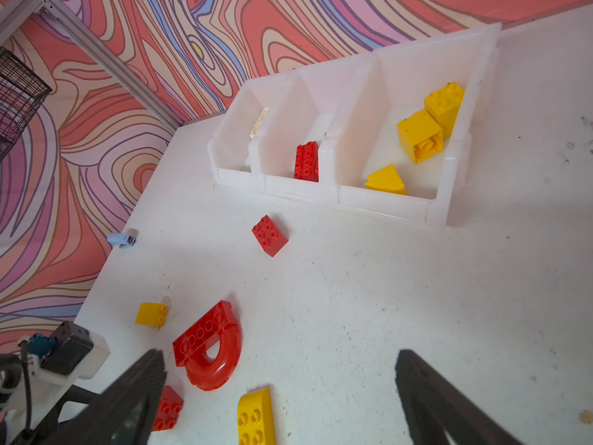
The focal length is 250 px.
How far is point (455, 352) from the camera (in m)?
0.209
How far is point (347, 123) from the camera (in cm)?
28.1
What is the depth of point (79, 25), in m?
0.603
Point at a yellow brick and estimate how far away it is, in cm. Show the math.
Pixel: (255, 416)
Edges: (237, 418), (272, 415)
Apparent size = √((272 − 237)² + (418 − 415)²) = 35 px
Real size ≈ 3.7 cm
Depth = focal length × real size / apparent size = 250 × 3.7 / 35 = 26.4 cm
